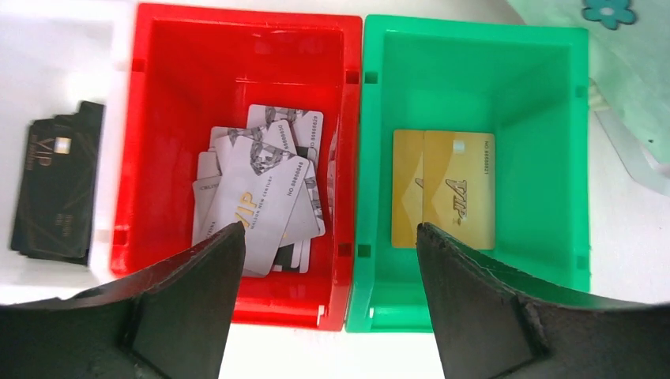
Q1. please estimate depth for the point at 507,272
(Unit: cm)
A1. About 9.0 cm.

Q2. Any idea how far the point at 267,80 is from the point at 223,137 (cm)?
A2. About 5.2 cm.

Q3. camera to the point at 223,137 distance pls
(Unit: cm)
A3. About 23.8 cm.

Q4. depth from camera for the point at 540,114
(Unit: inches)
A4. About 7.9 in.

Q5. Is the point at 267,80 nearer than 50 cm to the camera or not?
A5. Yep.

